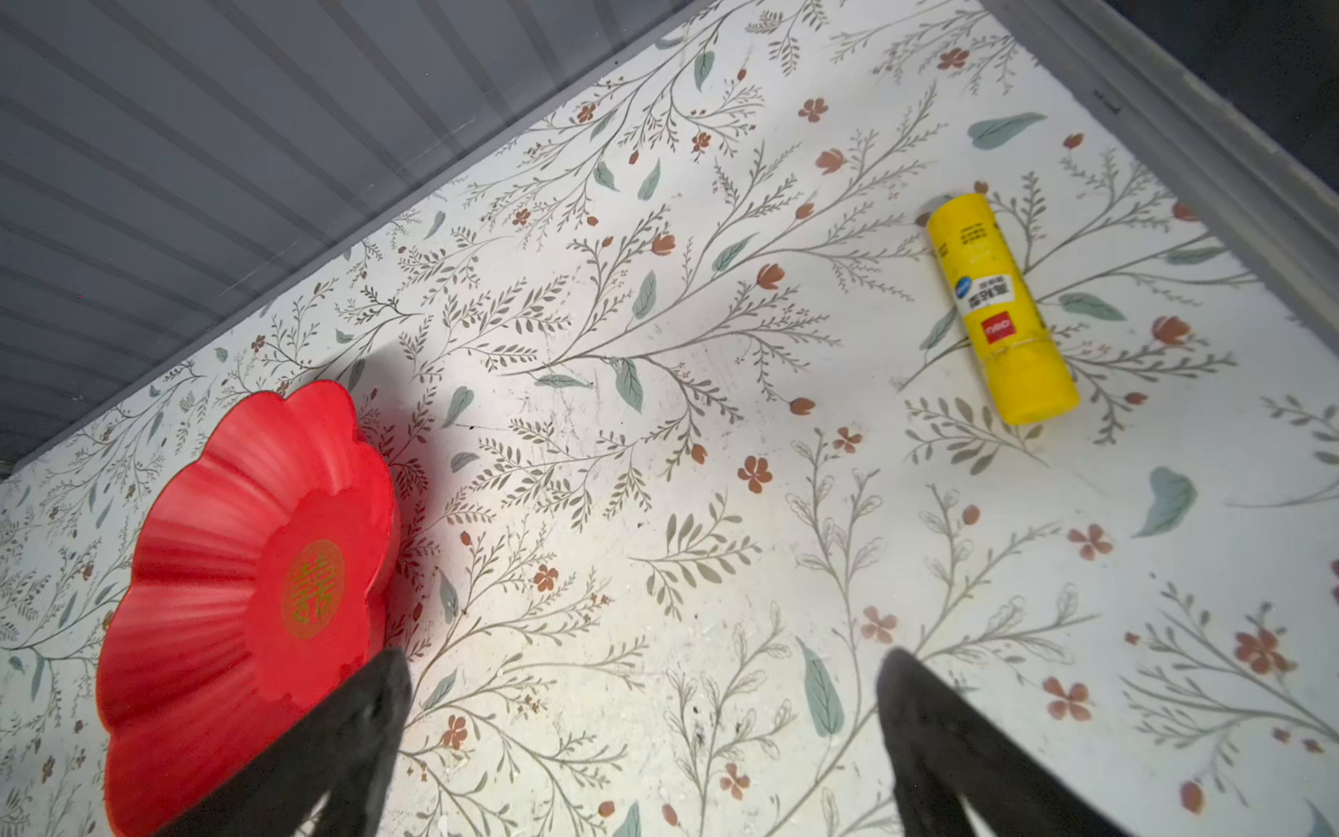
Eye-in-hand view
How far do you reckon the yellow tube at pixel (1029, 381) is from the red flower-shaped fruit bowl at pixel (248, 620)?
about 19.1in

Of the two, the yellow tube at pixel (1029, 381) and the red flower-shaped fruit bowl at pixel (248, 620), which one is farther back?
the red flower-shaped fruit bowl

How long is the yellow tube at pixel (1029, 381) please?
about 3.9in

